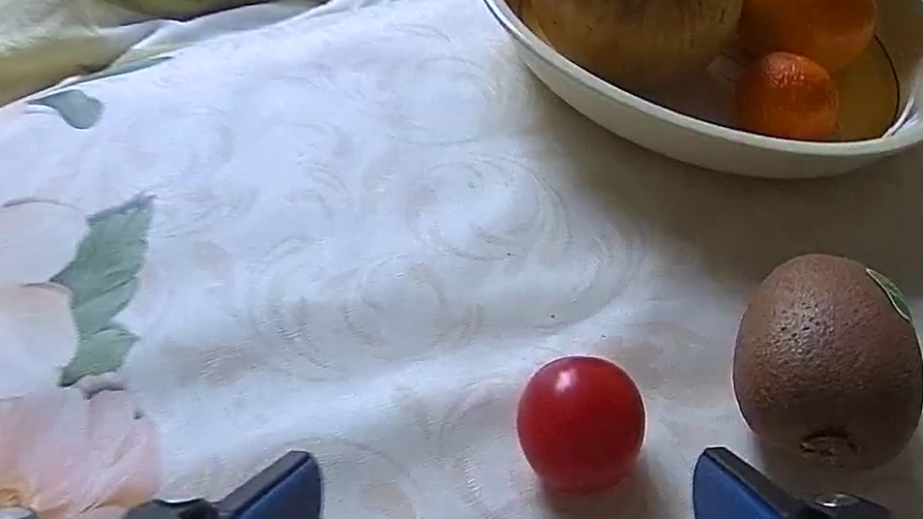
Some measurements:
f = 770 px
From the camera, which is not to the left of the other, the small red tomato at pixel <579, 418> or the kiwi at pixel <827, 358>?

The kiwi.

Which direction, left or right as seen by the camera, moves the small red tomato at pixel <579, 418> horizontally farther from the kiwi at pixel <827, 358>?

Left.

